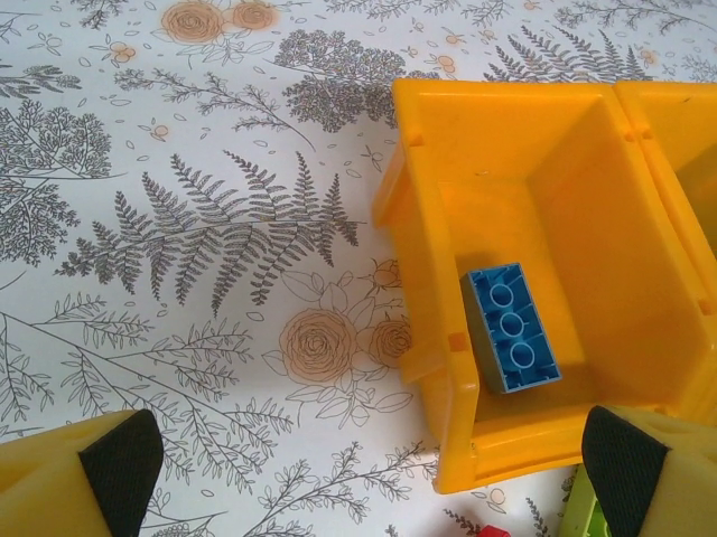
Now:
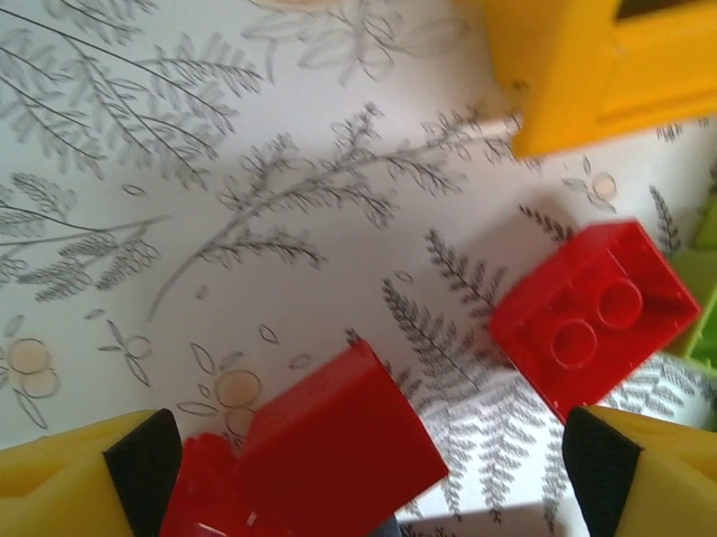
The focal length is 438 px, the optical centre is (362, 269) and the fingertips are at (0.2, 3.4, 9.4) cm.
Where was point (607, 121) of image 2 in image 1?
[481, 477]
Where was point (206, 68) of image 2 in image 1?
[262, 417]
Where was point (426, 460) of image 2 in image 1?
out of view
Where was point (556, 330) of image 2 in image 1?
out of view
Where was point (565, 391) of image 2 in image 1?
out of view
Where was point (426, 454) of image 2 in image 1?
out of view
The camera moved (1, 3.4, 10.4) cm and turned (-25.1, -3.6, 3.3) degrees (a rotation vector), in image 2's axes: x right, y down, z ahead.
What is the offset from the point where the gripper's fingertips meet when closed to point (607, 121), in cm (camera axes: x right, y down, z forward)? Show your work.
In image 1: (481, 477)
Lens distortion: small
Without the rotation = (481, 477) rotated by (25.1, 3.6, -3.3) degrees = (504, 266)
Parallax in y = 266 - 121 = 145 px
Pixels from centre = 266 - 269 = -3 px
Depth = (focal length * move down - pixels from centre * move ahead) / parallax = (438 * 3.4 - (-3) * 10.4) / 145 = (1489.2 - (-31.2)) / 145 = 1520.4 / 145 = 10.5 cm
Right of the camera = (x - centre x) * depth / focal length = (607 - 362) * 10.5 / 438 = 5.9 cm
Down from the camera = (y - centre y) * depth / focal length = (121 - 269) * 10.5 / 438 = -3.5 cm
Offset = (right, down, depth) - fingertips = (5.9, -3.5, 10.5) - (0.2, 3.4, 9.4) = (5.7, -6.9, 1.1) cm
Is that point where the fingertips would close? no
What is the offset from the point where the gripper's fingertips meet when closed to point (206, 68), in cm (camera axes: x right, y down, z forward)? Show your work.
In image 1: (262, 417)
Lens distortion: small
Without the rotation = (262, 417) rotated by (25.1, 3.6, -3.3) degrees = (298, 224)
Parallax in y = 224 - 68 = 156 px
Pixels from centre = 224 - 269 = -45 px
Depth = (focal length * move down - pixels from centre * move ahead) / parallax = (438 * 3.4 - (-45) * 10.4) / 156 = (1489.2 - (-468)) / 156 = 1957.2 / 156 = 12.5 cm
Right of the camera = (x - centre x) * depth / focal length = (206 - 362) * 12.5 / 438 = -4.5 cm
Down from the camera = (y - centre y) * depth / focal length = (68 - 269) * 12.5 / 438 = -5.7 cm
Offset = (right, down, depth) - fingertips = (-4.5, -5.7, 12.5) - (0.2, 3.4, 9.4) = (-4.7, -9.1, 3.1) cm
Is that point where the fingertips would close? no
